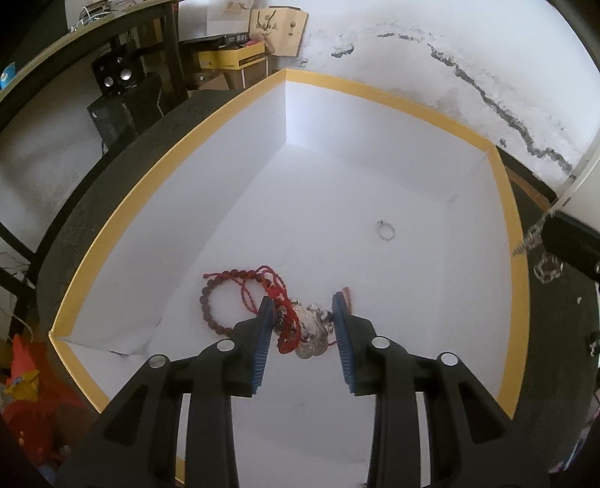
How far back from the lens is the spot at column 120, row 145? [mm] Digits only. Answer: 743
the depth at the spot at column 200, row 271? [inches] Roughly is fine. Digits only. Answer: 8
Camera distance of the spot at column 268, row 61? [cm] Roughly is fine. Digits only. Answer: 101
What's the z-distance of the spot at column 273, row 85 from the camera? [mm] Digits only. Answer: 193
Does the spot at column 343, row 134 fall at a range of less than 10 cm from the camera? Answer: no
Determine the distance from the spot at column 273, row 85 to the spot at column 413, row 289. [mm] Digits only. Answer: 243
